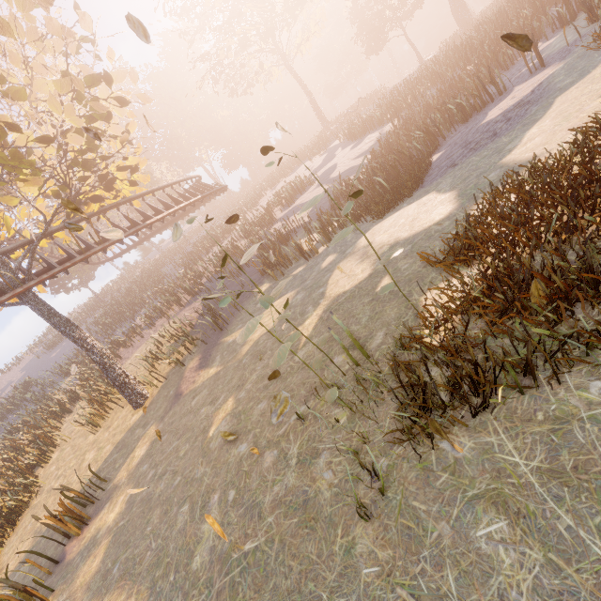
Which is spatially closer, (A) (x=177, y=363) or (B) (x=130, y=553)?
(B) (x=130, y=553)

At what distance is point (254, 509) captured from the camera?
4.01 m

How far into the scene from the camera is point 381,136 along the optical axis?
70.9 ft

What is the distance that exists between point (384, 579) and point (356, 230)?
1054 cm

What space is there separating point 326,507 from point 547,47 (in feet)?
62.2

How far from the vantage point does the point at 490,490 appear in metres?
2.34

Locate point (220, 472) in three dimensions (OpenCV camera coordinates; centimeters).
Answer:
(-141, 302, 526)

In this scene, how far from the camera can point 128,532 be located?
20.0 feet

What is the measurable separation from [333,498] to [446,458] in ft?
4.32

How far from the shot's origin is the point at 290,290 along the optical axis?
11742 millimetres

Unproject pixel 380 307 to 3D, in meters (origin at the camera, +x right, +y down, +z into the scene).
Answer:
(1.50, 0.13, 5.62)

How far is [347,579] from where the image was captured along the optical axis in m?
2.61

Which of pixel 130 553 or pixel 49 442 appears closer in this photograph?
pixel 130 553

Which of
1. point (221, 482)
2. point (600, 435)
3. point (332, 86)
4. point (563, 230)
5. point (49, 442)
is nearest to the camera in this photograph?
point (600, 435)

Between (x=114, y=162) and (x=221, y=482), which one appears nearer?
(x=221, y=482)

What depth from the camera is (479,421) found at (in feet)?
9.12

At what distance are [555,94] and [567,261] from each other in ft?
25.2

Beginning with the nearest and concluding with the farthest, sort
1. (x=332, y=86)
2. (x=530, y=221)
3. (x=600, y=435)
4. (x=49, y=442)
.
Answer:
(x=600, y=435), (x=530, y=221), (x=49, y=442), (x=332, y=86)

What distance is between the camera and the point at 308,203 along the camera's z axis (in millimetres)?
4094

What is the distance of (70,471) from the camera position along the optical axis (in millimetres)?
12664

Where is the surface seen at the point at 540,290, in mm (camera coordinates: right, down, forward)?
(2381, -98, 2982)

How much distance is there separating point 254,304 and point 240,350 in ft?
12.4

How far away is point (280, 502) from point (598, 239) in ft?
15.7
